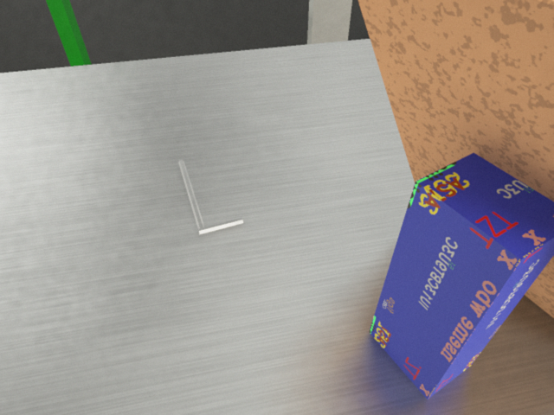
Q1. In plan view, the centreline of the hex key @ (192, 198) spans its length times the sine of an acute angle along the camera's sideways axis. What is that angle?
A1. 19°

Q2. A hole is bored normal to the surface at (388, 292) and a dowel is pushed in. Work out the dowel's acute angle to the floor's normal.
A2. 90°

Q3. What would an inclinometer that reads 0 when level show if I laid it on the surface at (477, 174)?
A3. 0°

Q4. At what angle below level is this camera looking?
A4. 45°

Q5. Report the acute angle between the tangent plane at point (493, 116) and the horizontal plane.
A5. 61°

